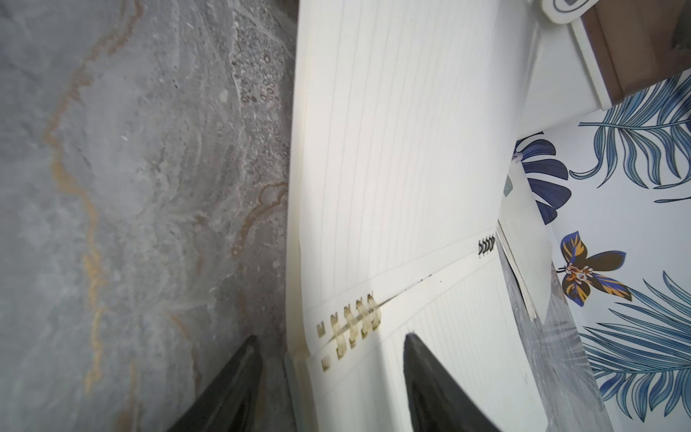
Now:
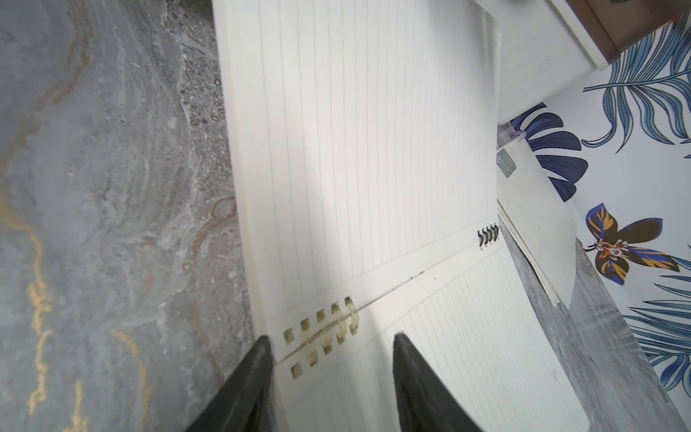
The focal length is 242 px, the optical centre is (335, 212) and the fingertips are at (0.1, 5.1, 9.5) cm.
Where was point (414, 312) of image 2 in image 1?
[422, 312]
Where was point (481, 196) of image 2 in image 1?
[487, 208]
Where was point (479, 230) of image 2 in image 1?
[480, 239]
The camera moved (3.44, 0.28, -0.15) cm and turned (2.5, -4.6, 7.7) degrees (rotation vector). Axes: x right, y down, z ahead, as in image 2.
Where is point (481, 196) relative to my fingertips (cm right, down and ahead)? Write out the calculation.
Same point in image 1: (487, 208)
Lens distortion: small
Without the rotation = (487, 208) rotated by (-2.5, 4.6, -7.7) degrees = (514, 196)
Shift in x = 514 − 481 = 33 px
Pixels from centre = 514 − 335 = 179 px
Depth = (focal length × move right − pixels from centre × move ahead) / shift = (242 × 3.44 − 179 × (-0.15)) / 33 = (832.48 − (-26.85)) / 33 = 859.33 / 33 = 26.0 cm
Right of the camera = (x − centre x) × depth / focal length = (481 − 335) × 26.0 / 242 = 15.7 cm
Down from the camera = (y − centre y) × depth / focal length = (196 − 212) × 26.0 / 242 = -1.7 cm
Offset = (right, down, depth) − fingertips = (15.7, -1.7, 26.0) − (0.1, 5.1, 9.5) = (15.6, -6.8, 16.5) cm
Would closing now pinch that exact spot? no
